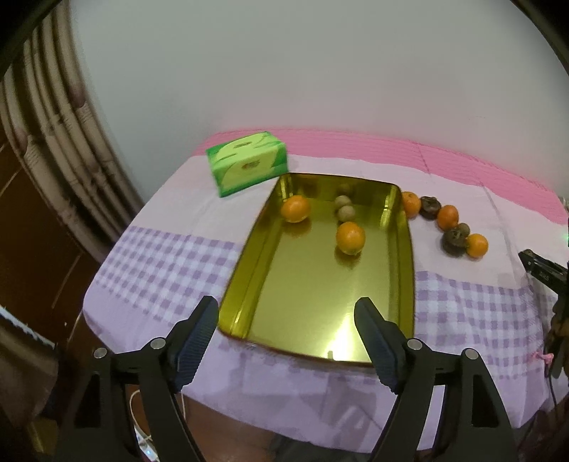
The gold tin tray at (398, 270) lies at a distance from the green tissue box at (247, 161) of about 27.8 cm.
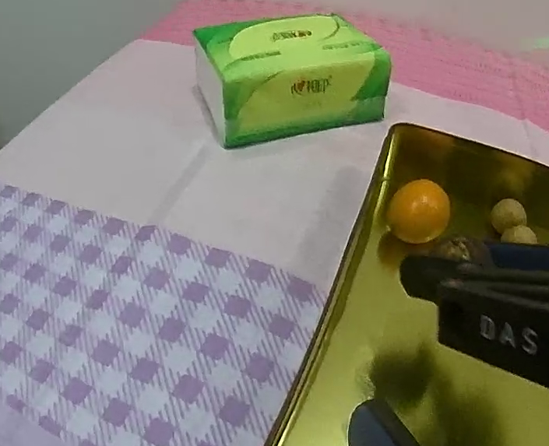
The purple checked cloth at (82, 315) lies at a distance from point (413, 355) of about 18.1 cm.
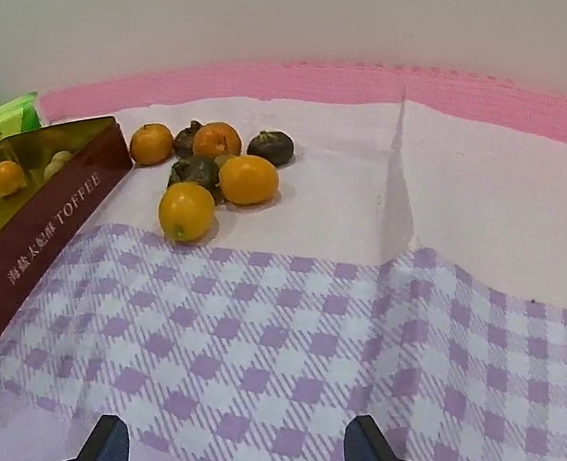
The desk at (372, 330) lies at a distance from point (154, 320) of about 11.3 cm.
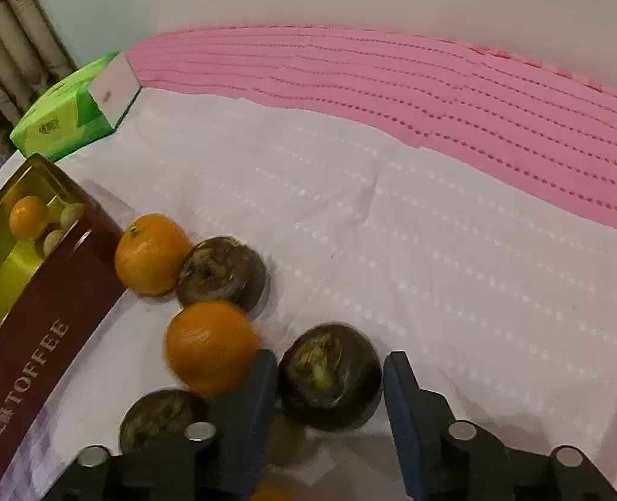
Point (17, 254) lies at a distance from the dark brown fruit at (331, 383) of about 29.9 cm.
